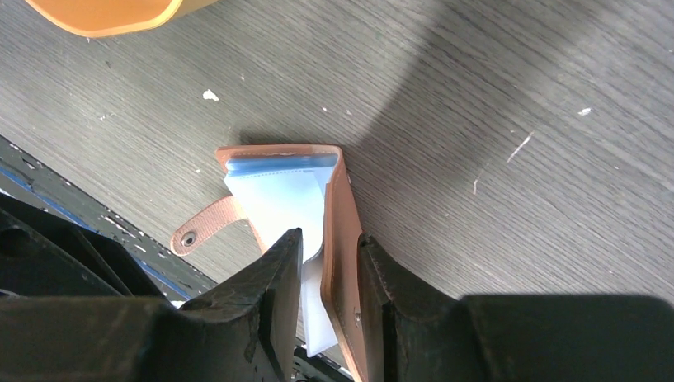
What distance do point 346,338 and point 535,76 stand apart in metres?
0.116

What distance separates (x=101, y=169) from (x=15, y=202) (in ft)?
0.638

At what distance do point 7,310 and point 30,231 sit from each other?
0.295 ft

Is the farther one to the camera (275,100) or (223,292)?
(275,100)

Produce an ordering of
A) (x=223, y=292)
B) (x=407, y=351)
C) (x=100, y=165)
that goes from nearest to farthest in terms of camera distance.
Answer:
(x=407, y=351) → (x=223, y=292) → (x=100, y=165)

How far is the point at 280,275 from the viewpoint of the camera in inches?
3.96

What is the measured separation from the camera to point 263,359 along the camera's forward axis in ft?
0.266

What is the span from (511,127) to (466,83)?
25mm

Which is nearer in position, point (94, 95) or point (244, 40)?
point (244, 40)

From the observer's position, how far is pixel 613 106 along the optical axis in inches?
4.76

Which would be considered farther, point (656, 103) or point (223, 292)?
point (656, 103)

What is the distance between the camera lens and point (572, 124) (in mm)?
129

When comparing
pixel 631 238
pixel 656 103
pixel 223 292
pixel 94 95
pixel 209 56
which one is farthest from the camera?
pixel 94 95

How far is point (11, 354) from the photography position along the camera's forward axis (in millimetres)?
31

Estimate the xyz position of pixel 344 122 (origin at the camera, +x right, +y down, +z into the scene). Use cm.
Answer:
(0.3, -3.2, 16.8)

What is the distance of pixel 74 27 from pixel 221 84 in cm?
6.3

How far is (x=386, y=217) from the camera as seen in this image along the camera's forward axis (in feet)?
0.635

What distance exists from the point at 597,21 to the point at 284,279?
12.4 cm

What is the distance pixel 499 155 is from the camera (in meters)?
0.147

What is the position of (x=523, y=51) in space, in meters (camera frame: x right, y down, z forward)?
(0.064, -0.048, 0.122)

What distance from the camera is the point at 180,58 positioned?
183 mm

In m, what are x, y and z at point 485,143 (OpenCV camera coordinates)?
(0.061, -0.020, 0.147)

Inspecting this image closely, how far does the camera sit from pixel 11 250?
0.322ft
